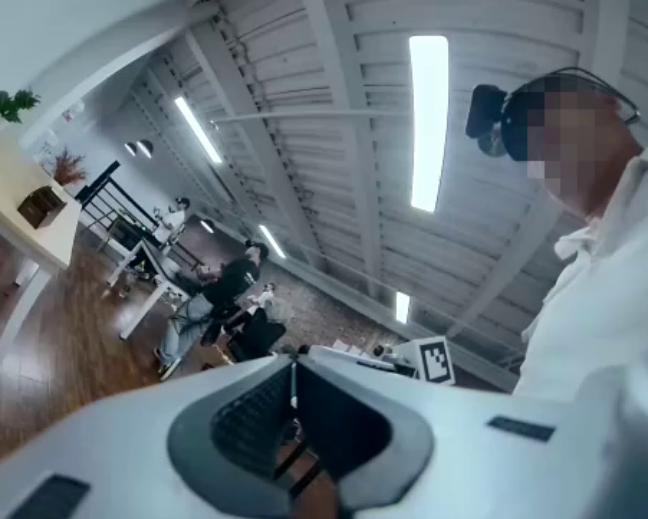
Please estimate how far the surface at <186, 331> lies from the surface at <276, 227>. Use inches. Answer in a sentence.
As the crow flies, the surface at <186, 331> to the surface at <276, 227> is 144.7 in.

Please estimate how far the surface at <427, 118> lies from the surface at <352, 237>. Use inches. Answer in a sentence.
As the crow flies, the surface at <427, 118> to the surface at <352, 237> is 110.8 in.

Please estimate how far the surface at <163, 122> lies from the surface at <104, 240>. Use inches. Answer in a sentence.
As the crow flies, the surface at <163, 122> to the surface at <104, 240> is 140.2 in.

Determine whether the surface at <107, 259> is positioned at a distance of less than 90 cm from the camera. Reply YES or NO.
NO

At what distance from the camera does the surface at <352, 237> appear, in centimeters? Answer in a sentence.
The surface at <352, 237> lies at roughly 381.9 cm from the camera.

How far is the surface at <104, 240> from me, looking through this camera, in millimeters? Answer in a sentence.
The surface at <104, 240> has a depth from the camera of 2387 mm.

